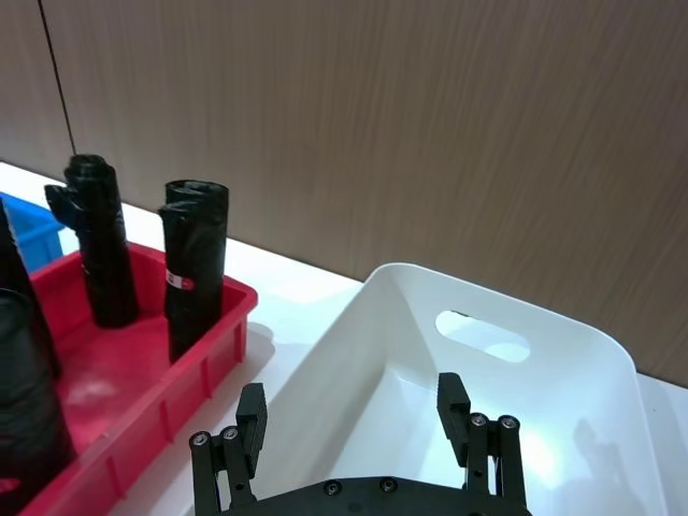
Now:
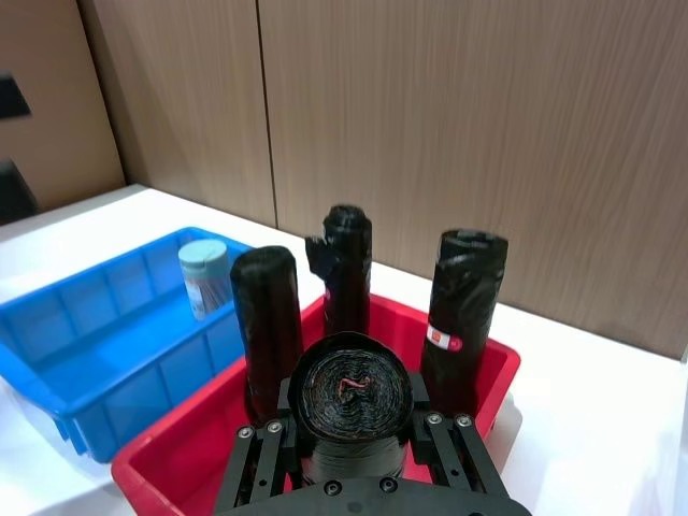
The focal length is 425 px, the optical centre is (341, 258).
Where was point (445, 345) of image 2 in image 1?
[179, 286]
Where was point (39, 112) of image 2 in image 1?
out of view
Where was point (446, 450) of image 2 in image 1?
on the gripper
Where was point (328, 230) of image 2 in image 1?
[70, 180]
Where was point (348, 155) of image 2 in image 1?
[142, 111]
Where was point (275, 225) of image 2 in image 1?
hidden
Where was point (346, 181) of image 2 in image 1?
[143, 137]
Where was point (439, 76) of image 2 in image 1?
[213, 37]
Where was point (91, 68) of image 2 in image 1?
out of view
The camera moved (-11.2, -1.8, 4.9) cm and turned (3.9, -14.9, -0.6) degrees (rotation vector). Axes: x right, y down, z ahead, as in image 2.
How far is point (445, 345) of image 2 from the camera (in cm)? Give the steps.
Match in image 1: (179, 286)
Lens distortion: small
Corrected for the turn = (179, 286) rotated by (-3.9, 14.9, 0.6) degrees = (296, 312)
Disparity in x = 296 - 445 = -149 px
Pixels from centre = 296 - 341 = -45 px
Depth = (focal length * move right - pixels from centre * move ahead) / disparity = (425 * (-11.2) - (-45) * 4.9) / (-149) = (-4760 - (-220.5)) / (-149) = -4539.5 / (-149) = 30.5 cm
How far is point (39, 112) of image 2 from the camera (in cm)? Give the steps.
Match in image 1: out of view, so can't triangulate
Estimated depth ~ 69.3 cm
